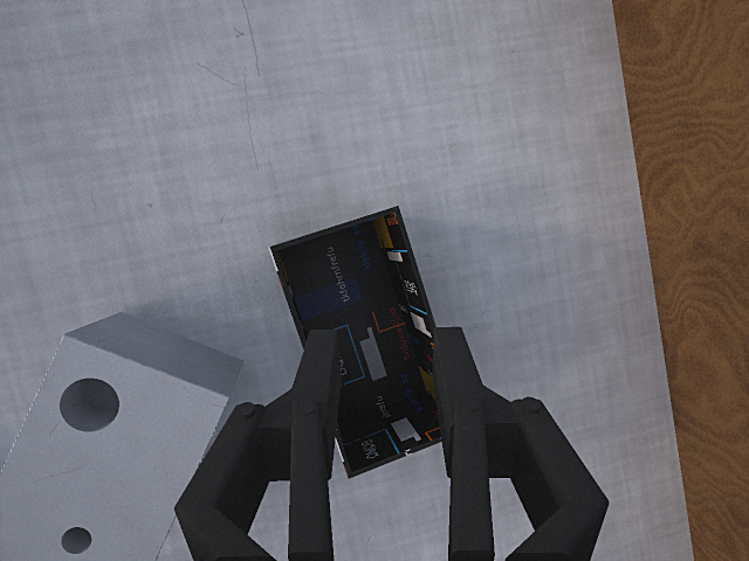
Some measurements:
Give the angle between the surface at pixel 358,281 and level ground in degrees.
0 degrees
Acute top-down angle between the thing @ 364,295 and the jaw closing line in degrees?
73 degrees
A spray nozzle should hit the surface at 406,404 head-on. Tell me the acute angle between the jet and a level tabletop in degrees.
1 degree
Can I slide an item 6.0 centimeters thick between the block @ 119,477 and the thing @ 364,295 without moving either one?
no
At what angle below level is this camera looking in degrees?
79 degrees
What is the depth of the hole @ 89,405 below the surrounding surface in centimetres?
3.2 centimeters
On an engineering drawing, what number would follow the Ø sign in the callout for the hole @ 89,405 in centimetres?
2.5 centimeters
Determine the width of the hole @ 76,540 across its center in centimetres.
1.3 centimeters
